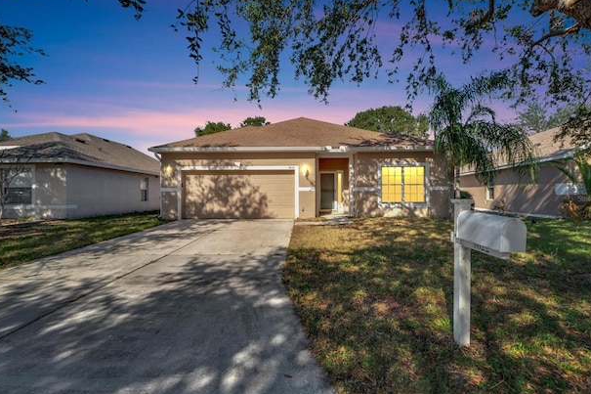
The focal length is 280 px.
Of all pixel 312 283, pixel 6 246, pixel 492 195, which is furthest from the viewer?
pixel 492 195

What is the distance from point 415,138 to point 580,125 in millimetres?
8386

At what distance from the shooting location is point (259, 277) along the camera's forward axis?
15.4 ft

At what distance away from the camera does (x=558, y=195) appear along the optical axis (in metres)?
12.2

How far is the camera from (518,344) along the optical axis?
251 centimetres

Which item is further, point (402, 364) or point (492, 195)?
point (492, 195)

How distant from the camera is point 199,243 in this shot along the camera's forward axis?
744cm

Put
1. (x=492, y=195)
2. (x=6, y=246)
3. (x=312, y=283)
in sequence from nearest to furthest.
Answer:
(x=312, y=283) → (x=6, y=246) → (x=492, y=195)

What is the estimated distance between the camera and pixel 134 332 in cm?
295

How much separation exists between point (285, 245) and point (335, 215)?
21.7ft

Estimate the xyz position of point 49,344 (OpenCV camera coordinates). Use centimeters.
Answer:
(-234, 141, 274)

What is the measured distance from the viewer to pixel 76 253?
641 cm

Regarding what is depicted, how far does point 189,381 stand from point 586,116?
768 centimetres

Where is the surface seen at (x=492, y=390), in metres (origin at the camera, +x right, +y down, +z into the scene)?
(1.40, 1.37, 1.98)

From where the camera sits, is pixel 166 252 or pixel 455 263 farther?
pixel 166 252

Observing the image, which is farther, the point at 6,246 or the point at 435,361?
the point at 6,246

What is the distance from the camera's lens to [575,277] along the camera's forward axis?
4228 millimetres

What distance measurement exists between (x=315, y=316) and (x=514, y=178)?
54.2ft

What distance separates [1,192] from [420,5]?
16326mm

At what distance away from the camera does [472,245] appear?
2.23 metres

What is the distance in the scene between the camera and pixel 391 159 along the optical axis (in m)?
12.7

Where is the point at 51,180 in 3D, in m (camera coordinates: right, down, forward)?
(-11.23, -0.76, 13.26)

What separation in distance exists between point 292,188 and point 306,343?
1010 cm
